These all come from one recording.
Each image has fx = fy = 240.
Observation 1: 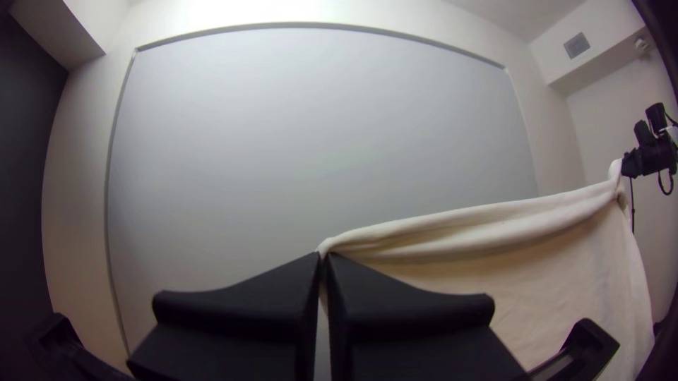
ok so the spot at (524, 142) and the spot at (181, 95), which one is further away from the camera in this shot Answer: spot at (524, 142)
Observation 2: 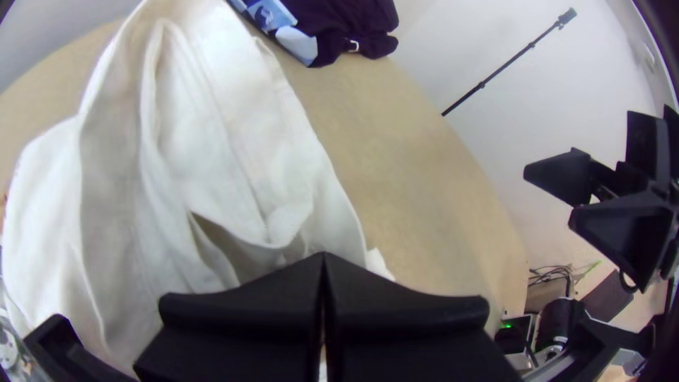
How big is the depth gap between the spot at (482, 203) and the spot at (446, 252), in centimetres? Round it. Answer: 9
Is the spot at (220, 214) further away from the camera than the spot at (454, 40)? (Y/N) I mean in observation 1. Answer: N
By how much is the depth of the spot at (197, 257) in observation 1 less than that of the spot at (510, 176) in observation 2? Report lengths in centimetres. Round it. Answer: 55
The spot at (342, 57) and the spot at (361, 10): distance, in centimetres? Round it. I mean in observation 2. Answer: 10
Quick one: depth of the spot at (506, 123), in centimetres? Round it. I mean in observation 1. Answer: 86
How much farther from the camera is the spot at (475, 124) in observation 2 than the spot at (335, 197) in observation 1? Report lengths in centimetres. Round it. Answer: 52
